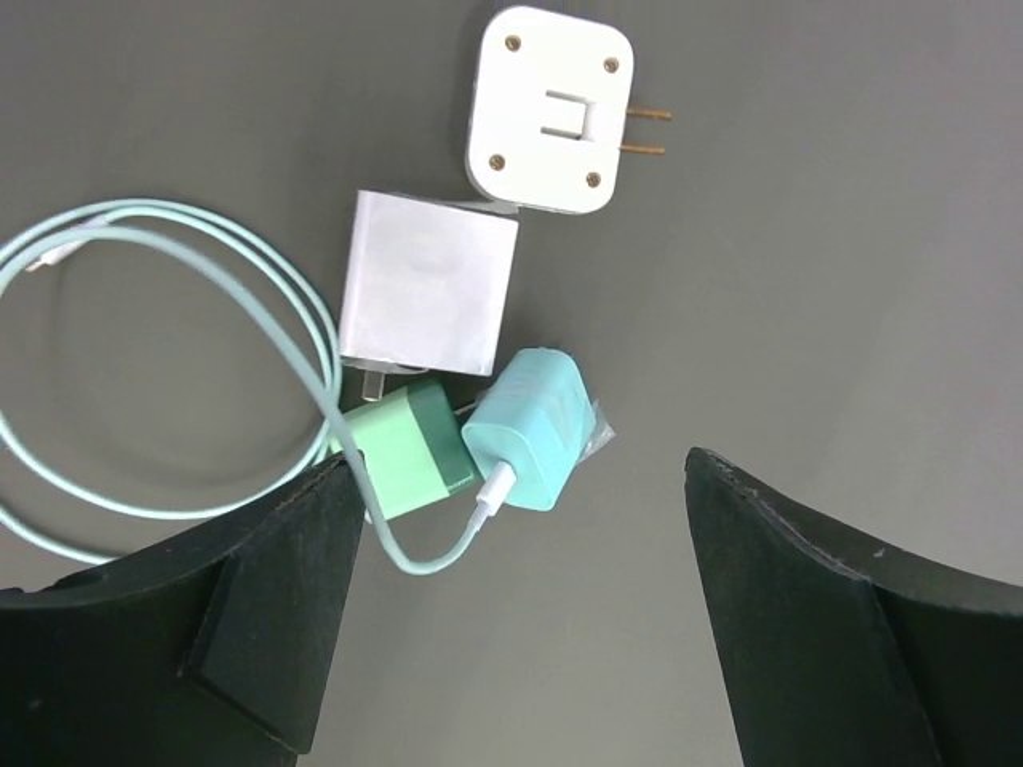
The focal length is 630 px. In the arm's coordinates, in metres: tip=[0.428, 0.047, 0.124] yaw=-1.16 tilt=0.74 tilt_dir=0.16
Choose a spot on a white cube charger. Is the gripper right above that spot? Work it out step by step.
White cube charger: pixel (429, 283)
Where the gripper would land: (484, 413)
Offset right in the image ≈ -0.016 m
Offset up in the image ≈ 0.043 m
Image right, in the arm's axes = (cos(yaw), sin(yaw)) = (cos(-1.16), sin(-1.16)) = (0.399, -0.917)
Image up, in the arm's axes = (-sin(yaw), cos(yaw)) = (0.917, 0.399)
Move = offset right × image right + offset up × image up = -0.016 × (0.399, -0.917) + 0.043 × (0.917, 0.399) = (0.033, 0.032) m
New position = tip + move = (0.428, 0.047) + (0.033, 0.032) = (0.461, 0.079) m
Length of the move = √(0.033² + 0.032²) = 0.046 m
Lined up (within 0.02 m)? 0.046 ≥ 0.02, so no
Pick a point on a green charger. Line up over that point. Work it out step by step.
Green charger: pixel (411, 453)
Where the gripper would land: (484, 413)
Offset right in the image ≈ -0.024 m
Offset up in the image ≈ -0.017 m
Image right, in the arm's axes = (cos(yaw), sin(yaw)) = (cos(-1.16), sin(-1.16)) = (0.399, -0.917)
Image up, in the arm's axes = (-sin(yaw), cos(yaw)) = (0.917, 0.399)
Move = offset right × image right + offset up × image up = -0.024 × (0.399, -0.917) + (-0.017) × (0.917, 0.399) = (-0.025, 0.015) m
New position = tip + move = (0.428, 0.047) + (-0.025, 0.015) = (0.403, 0.062) m
Length of the move = √((-0.025)² + 0.015²) = 0.029 m
Lined up before the move (within 0.02 m)? 0.029 ≥ 0.02, so no
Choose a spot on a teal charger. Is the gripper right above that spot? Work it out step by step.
Teal charger: pixel (533, 427)
Where the gripper would land: (484, 413)
Offset right in the image ≈ 0.016 m
Offset up in the image ≈ -0.005 m
Image right, in the arm's axes = (cos(yaw), sin(yaw)) = (cos(-1.16), sin(-1.16)) = (0.399, -0.917)
Image up, in the arm's axes = (-sin(yaw), cos(yaw)) = (0.917, 0.399)
Move = offset right × image right + offset up × image up = 0.016 × (0.399, -0.917) + (-0.005) × (0.917, 0.399) = (0.002, -0.017) m
New position = tip + move = (0.428, 0.047) + (0.002, -0.017) = (0.430, 0.030) m
Length of the move = √(0.002² + (-0.017)²) = 0.017 m
Lined up (within 0.02 m)? 0.017 < 0.02, so yes
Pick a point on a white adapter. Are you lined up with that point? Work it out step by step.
White adapter: pixel (550, 109)
Where the gripper would land: (484, 413)
Offset right in the image ≈ 0.028 m
Offset up in the image ≈ 0.104 m
Image right, in the arm's axes = (cos(yaw), sin(yaw)) = (cos(-1.16), sin(-1.16)) = (0.399, -0.917)
Image up, in the arm's axes = (-sin(yaw), cos(yaw)) = (0.917, 0.399)
Move = offset right × image right + offset up × image up = 0.028 × (0.399, -0.917) + 0.104 × (0.917, 0.399) = (0.107, 0.016) m
New position = tip + move = (0.428, 0.047) + (0.107, 0.016) = (0.535, 0.063) m
Length of the move = √(0.107² + 0.016²) = 0.108 m
Lined up (within 0.02 m)? 0.108 ≥ 0.02, so no
